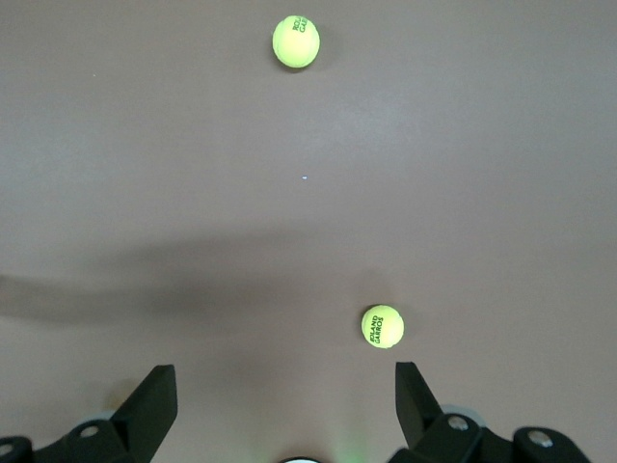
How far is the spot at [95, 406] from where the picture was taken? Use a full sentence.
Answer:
In this image, the depth of the spot at [95, 406] is roughly 27 inches.
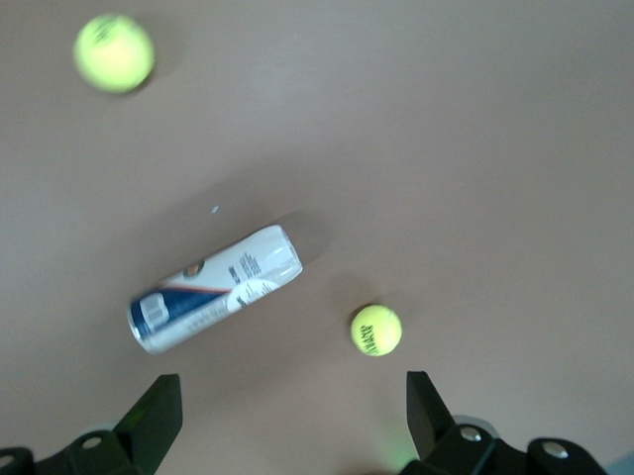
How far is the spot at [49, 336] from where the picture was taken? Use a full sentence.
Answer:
In this image, the depth of the spot at [49, 336] is roughly 20 inches.
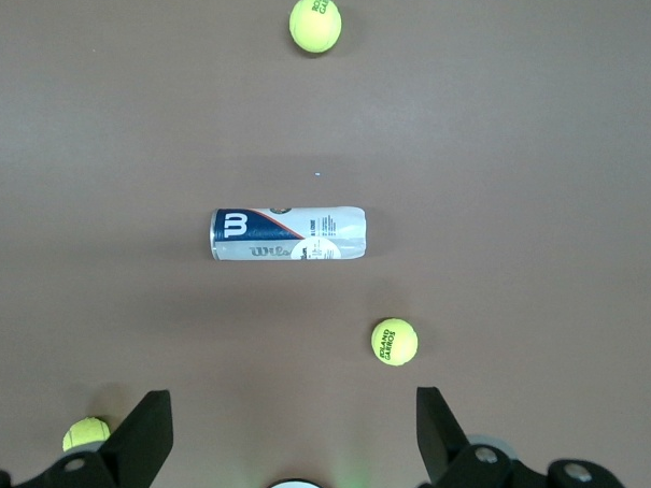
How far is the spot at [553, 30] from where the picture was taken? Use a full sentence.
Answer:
In this image, the depth of the spot at [553, 30] is roughly 23 inches.
